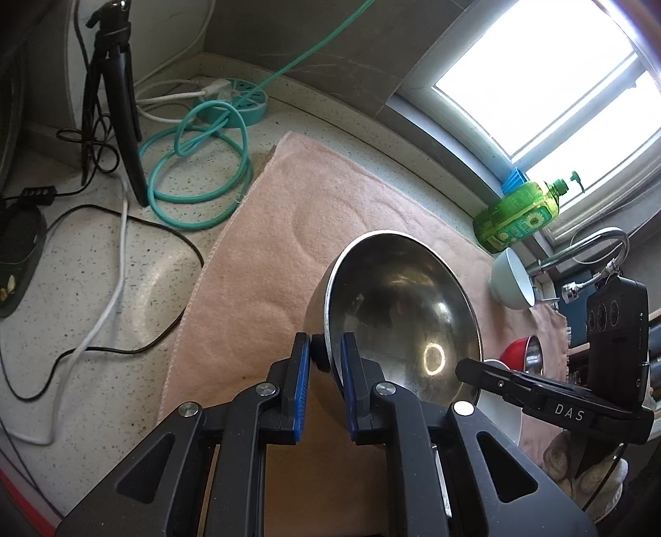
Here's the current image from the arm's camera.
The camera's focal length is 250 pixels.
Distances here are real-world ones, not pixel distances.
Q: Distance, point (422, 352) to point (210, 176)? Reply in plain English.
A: Estimated: 27.9 centimeters.
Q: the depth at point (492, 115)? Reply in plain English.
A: About 41.4 centimeters.
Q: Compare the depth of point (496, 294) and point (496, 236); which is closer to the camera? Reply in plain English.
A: Point (496, 294), by the look of it.
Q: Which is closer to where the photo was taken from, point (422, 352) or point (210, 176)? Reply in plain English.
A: Point (422, 352), by the look of it.
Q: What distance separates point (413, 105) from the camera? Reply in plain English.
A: It's about 42.8 centimeters away.
